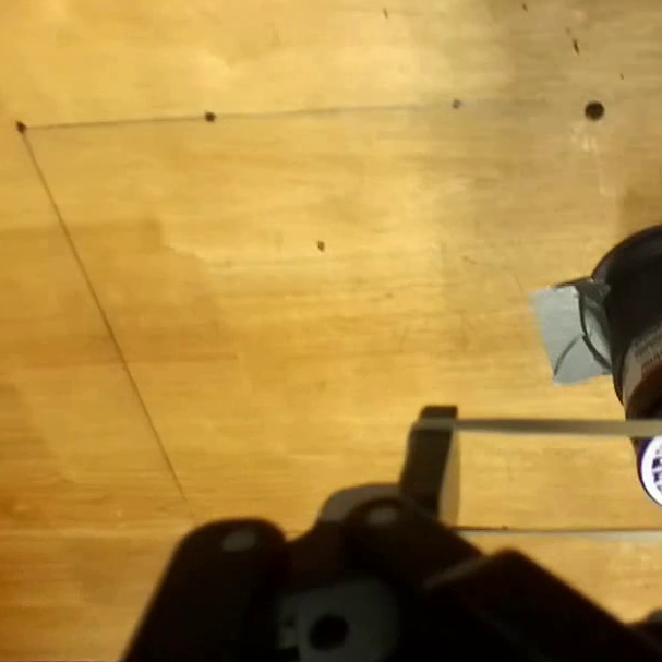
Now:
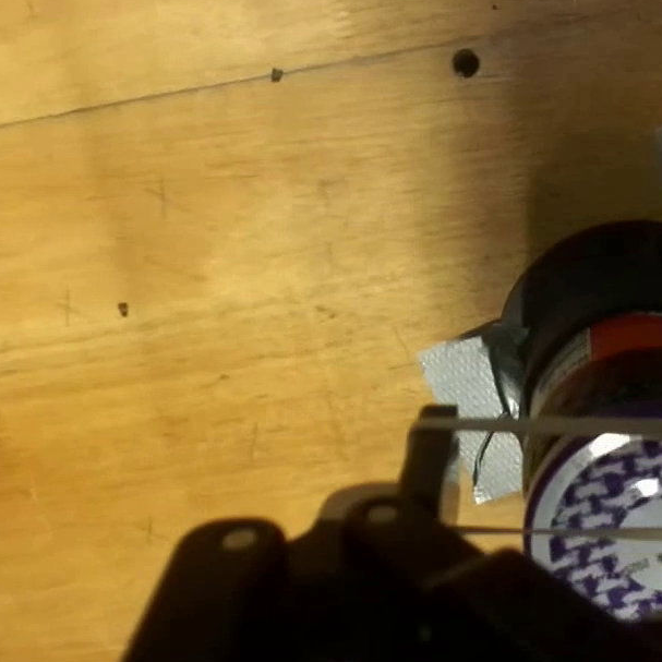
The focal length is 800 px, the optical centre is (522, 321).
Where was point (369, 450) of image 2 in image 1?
[485, 348]
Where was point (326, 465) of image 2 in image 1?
[454, 355]
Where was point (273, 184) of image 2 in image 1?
[442, 175]
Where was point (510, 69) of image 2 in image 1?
[625, 118]
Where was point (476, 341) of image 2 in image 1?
[571, 289]
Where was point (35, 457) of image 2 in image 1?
[244, 335]
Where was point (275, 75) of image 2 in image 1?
[455, 104]
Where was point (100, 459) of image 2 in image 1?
[292, 340]
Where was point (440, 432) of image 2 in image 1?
on the gripper
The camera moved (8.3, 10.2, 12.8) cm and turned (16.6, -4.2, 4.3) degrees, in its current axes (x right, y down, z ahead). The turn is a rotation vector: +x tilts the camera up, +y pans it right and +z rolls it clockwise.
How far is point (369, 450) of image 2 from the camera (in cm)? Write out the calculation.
Same point in image 1: (485, 348)
Lens distortion: small
Corrected for the turn = (485, 348) rotated by (-16.6, 4.2, -4.3) degrees = (555, 590)
Disparity in x = 555 - 369 = 186 px
Pixels from centre = 555 - 522 = 33 px
Depth = (focal length * move right - pixels from centre * move ahead) / disparity = (800 * 8.3 - 33 * 12.8) / 186 = (6640 - 422.4) / 186 = 6217.6 / 186 = 33.4 cm
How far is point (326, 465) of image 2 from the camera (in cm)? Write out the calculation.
Same point in image 1: (454, 355)
Lens distortion: small
Corrected for the turn = (454, 355) rotated by (-16.6, 4.2, -4.3) degrees = (523, 599)
Disparity in x = 523 - 326 = 197 px
Pixels from centre = 523 - 522 = 1 px
Depth = (focal length * move right - pixels from centre * move ahead) / disparity = (800 * 8.3 - 1 * 12.8) / 197 = (6640 - 12.8) / 197 = 6627.2 / 197 = 33.6 cm
